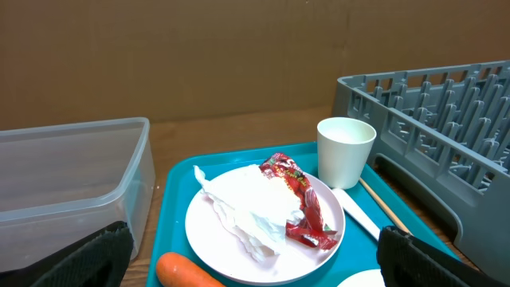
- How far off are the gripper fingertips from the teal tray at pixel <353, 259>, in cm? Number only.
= 22
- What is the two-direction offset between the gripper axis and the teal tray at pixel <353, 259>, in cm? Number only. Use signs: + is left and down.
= (-10, 16)
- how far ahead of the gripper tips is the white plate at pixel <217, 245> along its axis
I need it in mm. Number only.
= 139
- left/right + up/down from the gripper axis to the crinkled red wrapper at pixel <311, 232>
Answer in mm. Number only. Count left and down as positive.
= (-59, 132)
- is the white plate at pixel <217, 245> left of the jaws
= yes
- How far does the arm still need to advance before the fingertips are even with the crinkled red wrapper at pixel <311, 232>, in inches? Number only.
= 5
